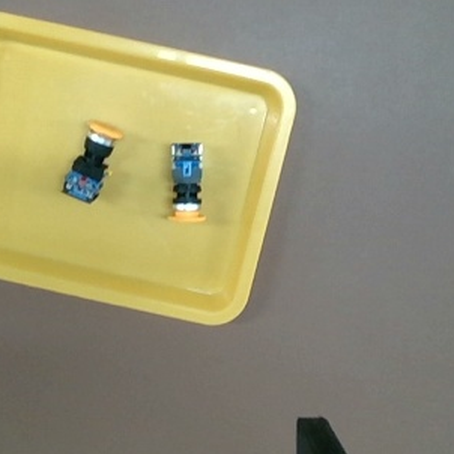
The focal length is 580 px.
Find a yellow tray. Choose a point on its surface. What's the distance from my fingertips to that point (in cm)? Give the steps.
Where the fingertips would meet: at (126, 429), depth ≈ 16.4 cm
Yellow tray: at (35, 78), depth ≈ 59.0 cm
Forward = object depth − fingertip depth = 59.0 − 16.4 = 42.6 cm
Right of the fingertips ≈ -12.0 cm
Down from the fingertips ≈ -20.0 cm
Straight-line distance = √(forward² + right² + down²) = √(42.6² + (-12.0)² + (-20.0)²) = 48.6 cm
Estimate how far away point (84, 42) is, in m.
0.56
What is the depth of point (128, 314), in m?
0.63
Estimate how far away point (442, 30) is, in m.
0.56
